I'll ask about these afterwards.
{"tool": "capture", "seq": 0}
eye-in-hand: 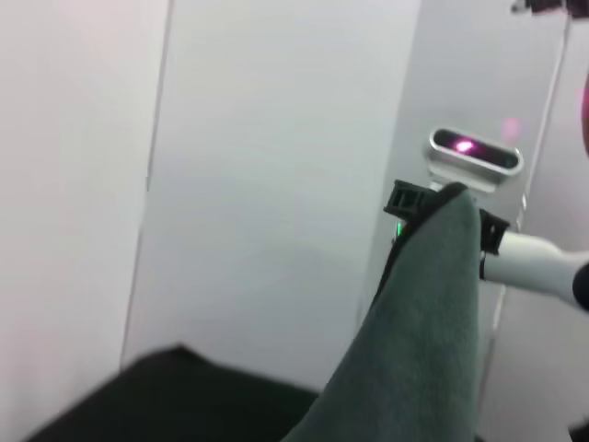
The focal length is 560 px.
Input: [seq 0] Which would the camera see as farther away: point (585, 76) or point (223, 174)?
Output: point (585, 76)
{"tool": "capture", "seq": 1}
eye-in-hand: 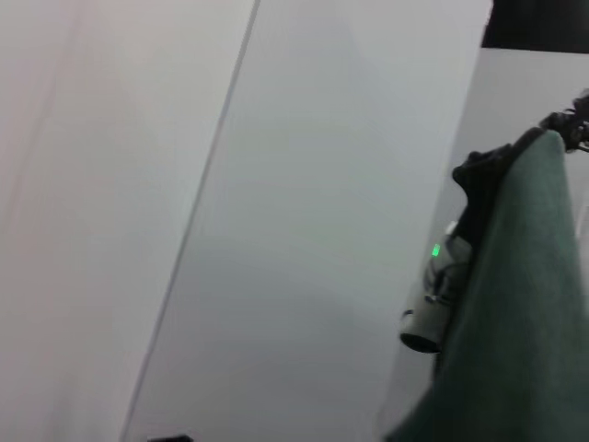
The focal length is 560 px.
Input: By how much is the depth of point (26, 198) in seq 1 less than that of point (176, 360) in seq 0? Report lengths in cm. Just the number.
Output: 30.2
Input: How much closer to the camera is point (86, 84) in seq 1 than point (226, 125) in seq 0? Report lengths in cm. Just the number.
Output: 25.4
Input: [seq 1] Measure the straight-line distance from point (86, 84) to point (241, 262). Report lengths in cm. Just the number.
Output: 37.7
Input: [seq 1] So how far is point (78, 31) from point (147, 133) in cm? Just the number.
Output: 18.4
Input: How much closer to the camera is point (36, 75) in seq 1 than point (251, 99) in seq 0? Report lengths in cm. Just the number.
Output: 32.3
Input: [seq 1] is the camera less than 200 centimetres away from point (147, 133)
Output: Yep.
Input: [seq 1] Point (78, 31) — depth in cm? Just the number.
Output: 61.4
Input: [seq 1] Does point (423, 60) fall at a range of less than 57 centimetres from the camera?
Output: Nope.
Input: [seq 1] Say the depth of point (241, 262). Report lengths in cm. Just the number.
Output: 90.7
